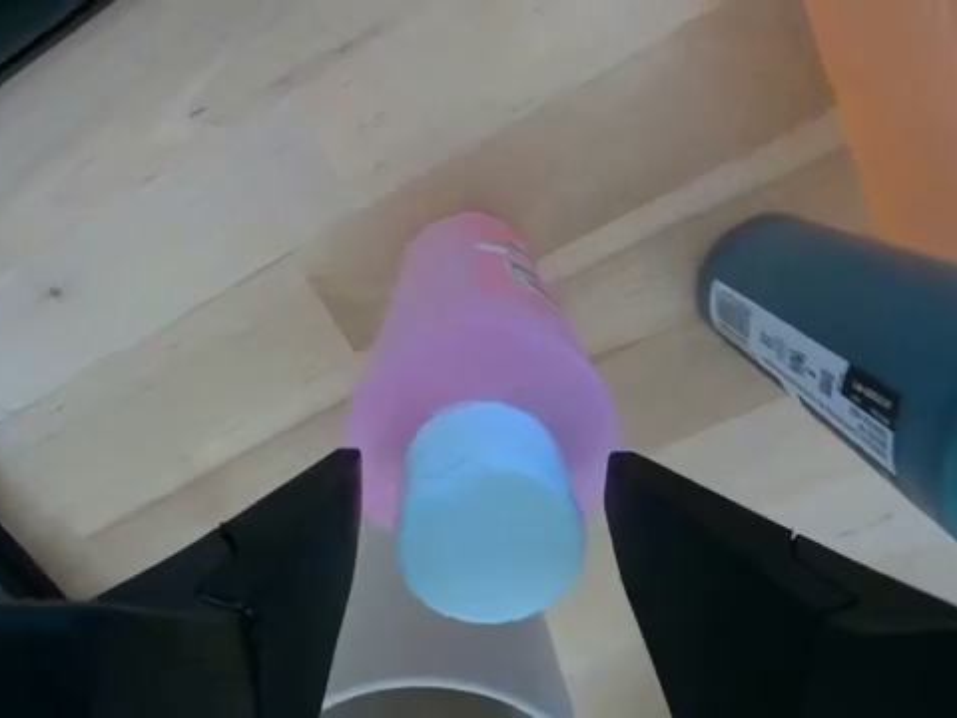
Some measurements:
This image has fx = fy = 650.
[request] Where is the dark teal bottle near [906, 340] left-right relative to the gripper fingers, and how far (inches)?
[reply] Right: 3.5 in
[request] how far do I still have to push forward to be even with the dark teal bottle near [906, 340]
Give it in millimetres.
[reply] 30 mm
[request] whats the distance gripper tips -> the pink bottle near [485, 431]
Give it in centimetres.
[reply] 1.9 cm
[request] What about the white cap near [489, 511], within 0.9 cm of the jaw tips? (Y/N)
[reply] N
